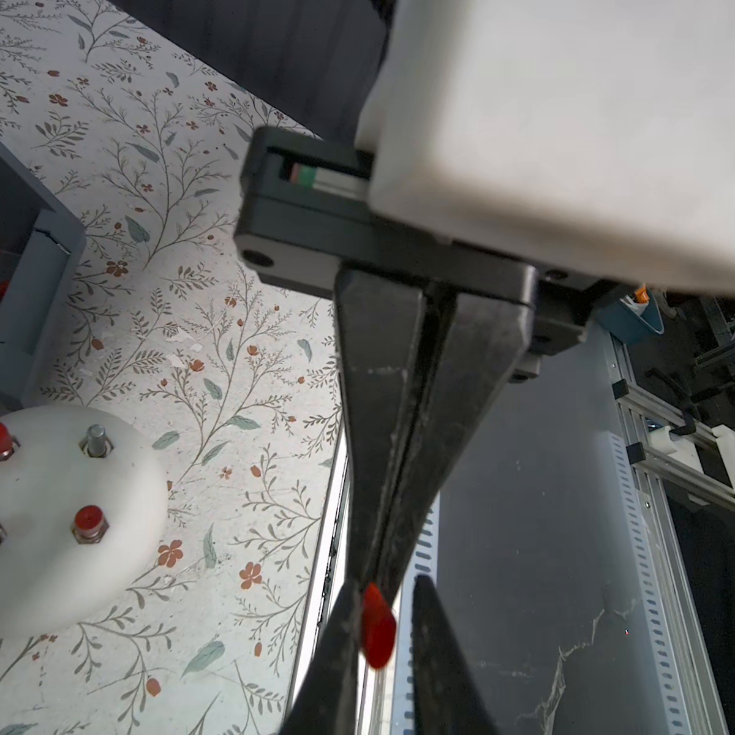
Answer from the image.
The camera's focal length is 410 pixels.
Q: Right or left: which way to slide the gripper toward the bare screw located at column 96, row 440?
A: Left
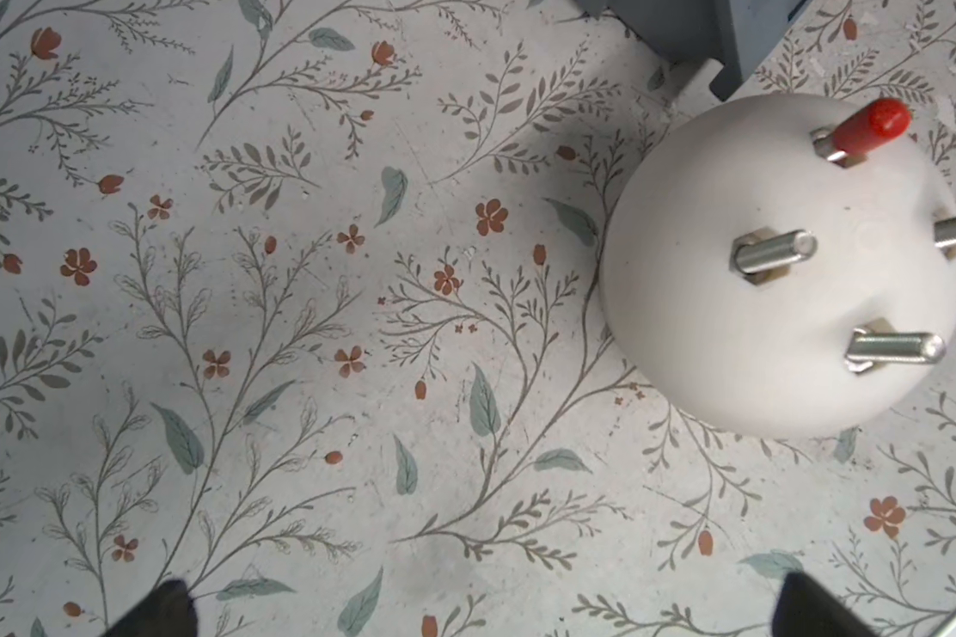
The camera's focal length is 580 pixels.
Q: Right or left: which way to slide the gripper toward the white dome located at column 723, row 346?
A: Right
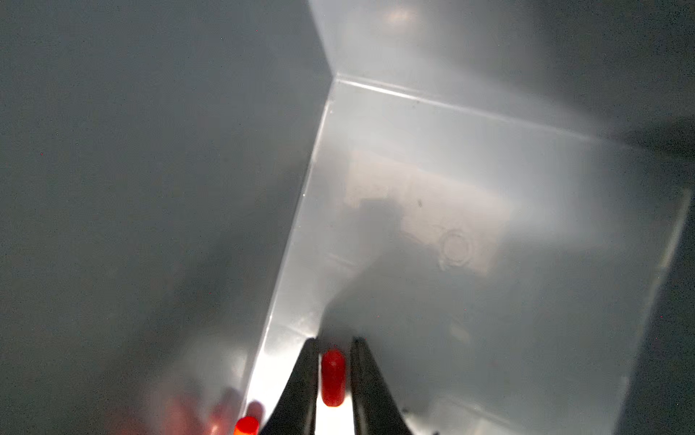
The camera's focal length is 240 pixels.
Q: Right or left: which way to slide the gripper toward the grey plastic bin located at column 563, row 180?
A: Right
